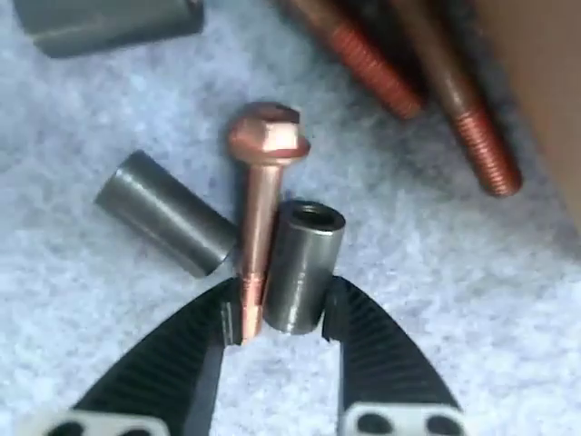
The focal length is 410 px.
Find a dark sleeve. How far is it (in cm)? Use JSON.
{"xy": [304, 269], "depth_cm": 12.3}
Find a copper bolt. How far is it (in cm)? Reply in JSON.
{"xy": [260, 209], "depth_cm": 12.4}
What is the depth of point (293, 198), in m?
0.13
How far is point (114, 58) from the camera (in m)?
0.11
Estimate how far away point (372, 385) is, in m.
0.08
